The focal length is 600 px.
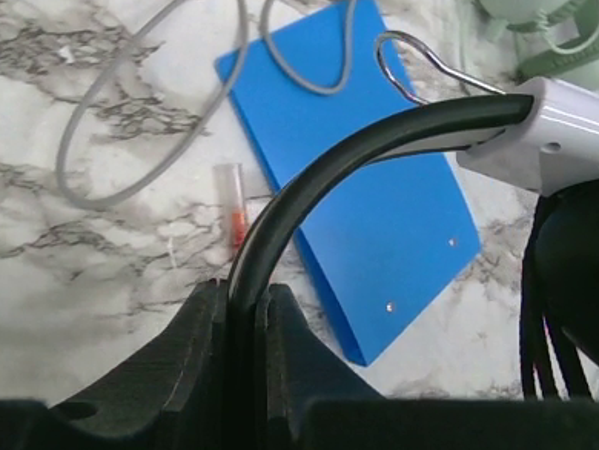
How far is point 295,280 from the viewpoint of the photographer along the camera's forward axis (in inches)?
15.80

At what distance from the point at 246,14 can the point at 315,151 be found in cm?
9.8

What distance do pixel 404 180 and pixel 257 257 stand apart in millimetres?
342

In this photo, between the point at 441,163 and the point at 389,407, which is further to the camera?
the point at 441,163

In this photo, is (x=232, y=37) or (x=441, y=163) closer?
(x=232, y=37)

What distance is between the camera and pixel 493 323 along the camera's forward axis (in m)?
0.560

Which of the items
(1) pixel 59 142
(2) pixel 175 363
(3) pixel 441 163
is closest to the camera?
(2) pixel 175 363

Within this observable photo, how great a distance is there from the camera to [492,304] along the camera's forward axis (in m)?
0.559

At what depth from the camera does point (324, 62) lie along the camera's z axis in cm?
41.6

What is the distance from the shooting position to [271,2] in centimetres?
39.0

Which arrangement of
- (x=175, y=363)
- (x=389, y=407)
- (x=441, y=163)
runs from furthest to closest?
(x=441, y=163) → (x=175, y=363) → (x=389, y=407)

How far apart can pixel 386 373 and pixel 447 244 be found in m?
0.112

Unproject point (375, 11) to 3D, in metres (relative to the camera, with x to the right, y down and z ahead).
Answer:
(0.057, -0.161, 0.455)

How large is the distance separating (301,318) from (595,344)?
11.0 centimetres

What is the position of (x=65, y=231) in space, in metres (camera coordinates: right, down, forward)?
(-0.119, 0.003, 0.301)

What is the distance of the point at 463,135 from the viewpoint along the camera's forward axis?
0.152m

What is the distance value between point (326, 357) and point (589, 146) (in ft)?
0.310

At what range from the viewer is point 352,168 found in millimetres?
138

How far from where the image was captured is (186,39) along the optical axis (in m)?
0.350

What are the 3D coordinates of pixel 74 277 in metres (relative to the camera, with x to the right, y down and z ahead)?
(-0.115, 0.027, 0.303)

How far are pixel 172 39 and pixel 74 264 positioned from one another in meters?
0.140

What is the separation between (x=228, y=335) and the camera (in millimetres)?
117

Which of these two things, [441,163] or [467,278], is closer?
[441,163]
